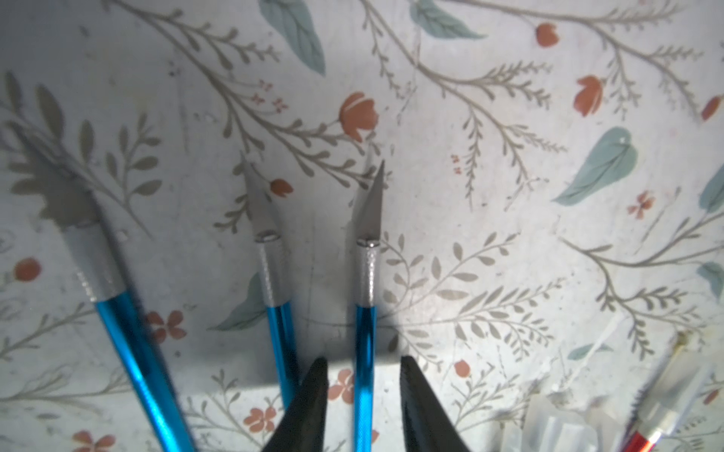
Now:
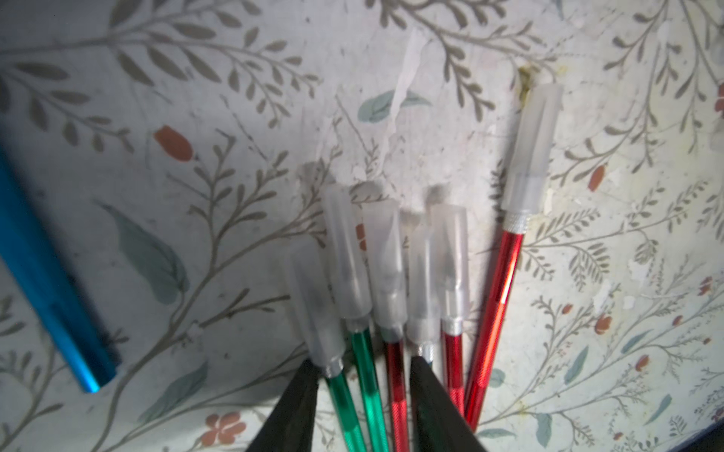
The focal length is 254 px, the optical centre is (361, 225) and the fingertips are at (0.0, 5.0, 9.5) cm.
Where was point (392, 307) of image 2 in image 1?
out of view
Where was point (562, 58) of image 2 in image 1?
[710, 325]
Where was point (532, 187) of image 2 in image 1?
[670, 417]
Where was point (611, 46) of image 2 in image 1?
out of view
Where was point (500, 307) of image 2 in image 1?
out of view
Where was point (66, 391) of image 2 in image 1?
out of view
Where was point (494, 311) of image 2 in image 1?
out of view
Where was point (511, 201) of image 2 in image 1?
[651, 419]
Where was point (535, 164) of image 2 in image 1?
[679, 404]
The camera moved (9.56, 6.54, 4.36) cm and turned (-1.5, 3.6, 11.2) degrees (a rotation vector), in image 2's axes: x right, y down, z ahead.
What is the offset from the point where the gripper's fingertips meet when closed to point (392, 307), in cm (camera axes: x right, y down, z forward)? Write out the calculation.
Match in image 1: out of view, so can't triangulate
Estimated depth ≈ 9.1 cm
Right of the camera = (x - centre x) × depth / focal length = (392 - 361) × 9.1 / 254 = 1.1 cm
Down from the camera = (y - centre y) × depth / focal length = (307 - 225) × 9.1 / 254 = 2.9 cm
Offset = (right, down, depth) - fingertips = (1.1, 2.9, 9.1) - (0.0, 5.0, 9.5) = (1.1, -2.1, -0.4) cm
Between the fingers? no
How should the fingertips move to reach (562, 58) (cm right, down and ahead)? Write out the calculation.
Match in image 1: (710, 325)
Lens distortion: small, but non-square pixels can throw off triangulation
Estimated depth ≈ 9.1 cm
Right of the camera ≈ 7.2 cm
Down from the camera ≈ -5.6 cm
Offset = (right, down, depth) - fingertips = (7.2, -5.6, 9.1) - (0.0, 5.0, 9.5) = (7.2, -10.6, -0.4) cm
Between the fingers? no
